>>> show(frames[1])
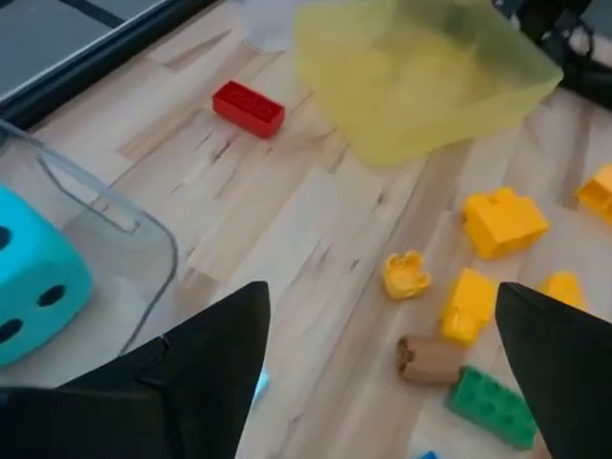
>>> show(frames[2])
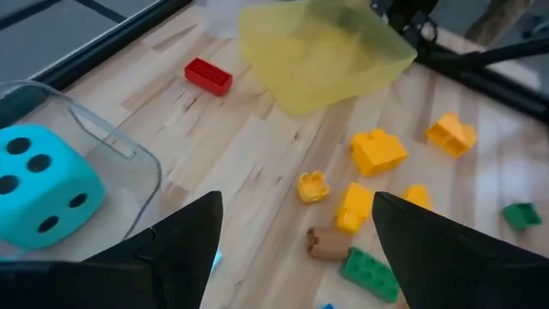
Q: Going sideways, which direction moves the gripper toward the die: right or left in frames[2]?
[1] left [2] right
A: 1
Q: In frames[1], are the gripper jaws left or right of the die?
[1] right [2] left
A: 1
